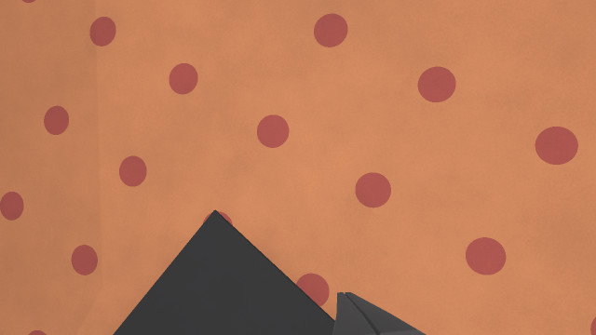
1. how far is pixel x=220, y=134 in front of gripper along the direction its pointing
4 cm more.
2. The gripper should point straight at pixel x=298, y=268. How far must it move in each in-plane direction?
2 cm to the left and 1 cm up, roughly.
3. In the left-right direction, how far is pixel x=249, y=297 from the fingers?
Just about 4 cm to the left.
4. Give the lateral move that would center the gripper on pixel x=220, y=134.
6 cm to the left, roughly.
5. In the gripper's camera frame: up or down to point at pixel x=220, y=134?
Up, as the camera sees it.
